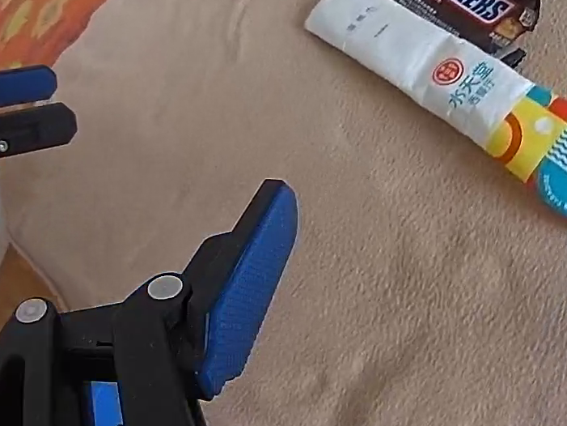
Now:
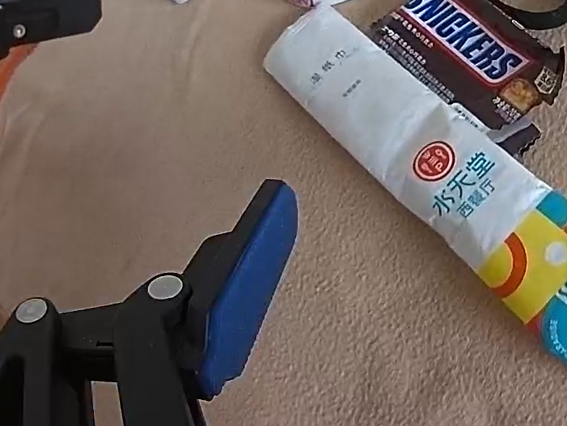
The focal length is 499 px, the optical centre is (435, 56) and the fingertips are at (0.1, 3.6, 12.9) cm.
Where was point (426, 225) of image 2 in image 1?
[444, 121]
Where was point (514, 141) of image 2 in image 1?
[506, 60]
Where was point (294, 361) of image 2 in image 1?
[338, 249]
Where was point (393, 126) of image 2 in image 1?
[416, 51]
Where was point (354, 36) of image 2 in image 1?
out of view
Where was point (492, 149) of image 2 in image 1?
[491, 60]
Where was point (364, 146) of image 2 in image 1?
[393, 68]
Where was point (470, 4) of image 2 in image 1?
out of view
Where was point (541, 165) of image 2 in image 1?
[528, 76]
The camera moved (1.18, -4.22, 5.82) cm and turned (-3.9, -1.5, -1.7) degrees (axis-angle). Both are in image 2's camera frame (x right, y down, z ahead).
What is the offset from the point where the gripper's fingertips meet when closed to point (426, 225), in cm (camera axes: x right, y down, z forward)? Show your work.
Match in image 1: (444, 121)
Lens distortion: small
Corrected for the turn = (444, 121) rotated by (3.9, 1.5, 1.7) degrees = (456, 87)
Disparity in y = 87 - 225 = -138 px
Pixels from centre = 87 - 56 = 31 px
Depth = (focal length · move down - pixels from centre · move ahead) / disparity = (499 · (-4.22) - 31 · 5.82) / (-138) = (-2105.78 - 180.42) / (-138) = -2286.2 / (-138) = 16.6 cm
Right of the camera ≈ -0.3 cm
Down from the camera ≈ 5.8 cm
Offset = (right, down, depth) - fingertips = (-0.3, 5.8, 16.6) - (0.1, 3.6, 12.9) = (-0.4, 2.2, 3.7) cm
Would the fingertips close on that exact spot? no
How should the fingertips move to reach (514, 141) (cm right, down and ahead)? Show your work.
Match in image 1: (506, 60)
Lens distortion: small
Corrected for the turn = (506, 60) rotated by (3.9, 1.5, 1.7) degrees = (520, 28)
Disparity in y = 28 - 141 = -113 px
Pixels from centre = 28 - 56 = -28 px
Depth = (focal length · move down - pixels from centre · move ahead) / disparity = (499 · (-4.22) - (-28) · 5.82) / (-113) = (-2105.78 - (-162.96)) / (-113) = -1942.82 / (-113) = 17.2 cm
Right of the camera = (x - centre x) · depth / focal length = (514 - 435) · 17.2 / 499 = 2.7 cm
Down from the camera = (y - centre y) · depth / focal length = (141 - 56) · 17.2 / 499 = 2.9 cm
Offset = (right, down, depth) - fingertips = (2.7, 2.9, 17.2) - (0.1, 3.6, 12.9) = (2.6, -0.7, 4.3) cm
Would the fingertips close on that exact spot? no
